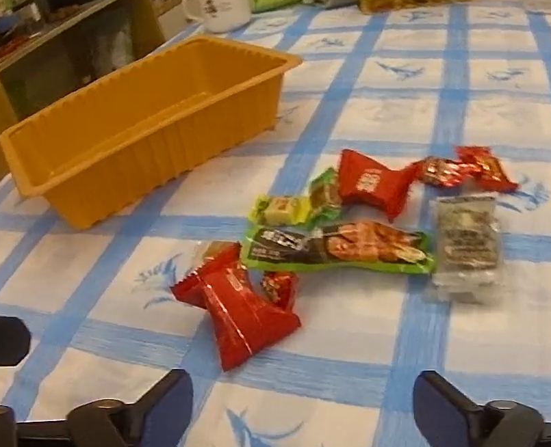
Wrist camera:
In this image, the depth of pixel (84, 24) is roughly 57.4 in.
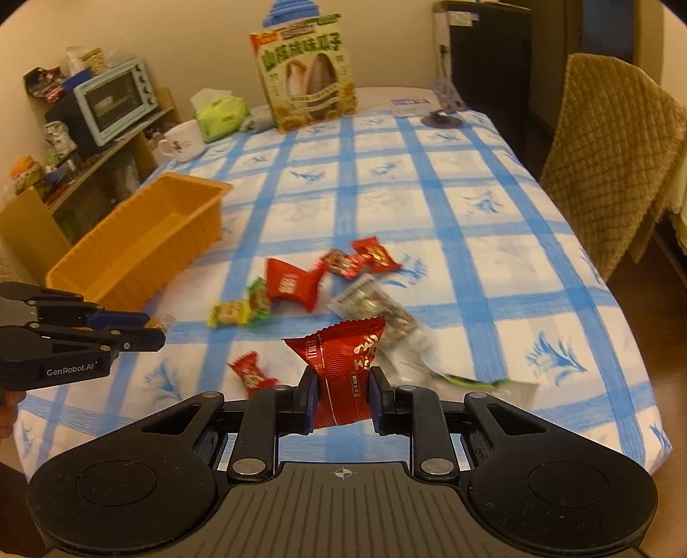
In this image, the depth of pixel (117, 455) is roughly 2.0 in.
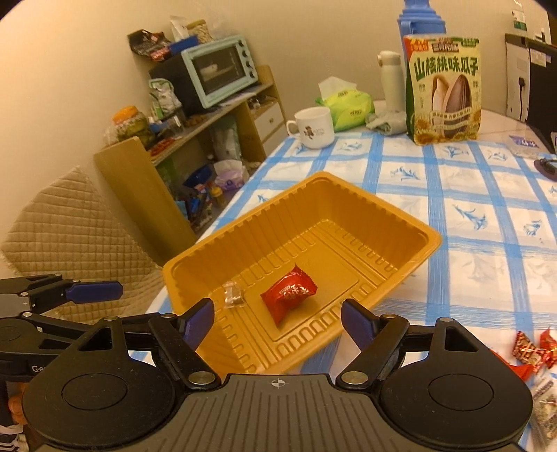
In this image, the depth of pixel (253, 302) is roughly 12.7 in.
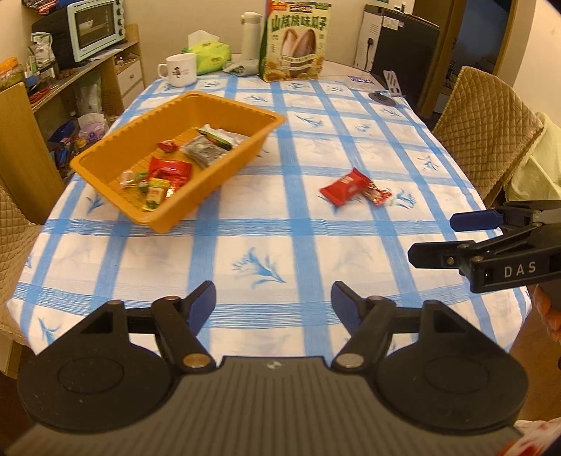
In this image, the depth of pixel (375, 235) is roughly 12.7 in.
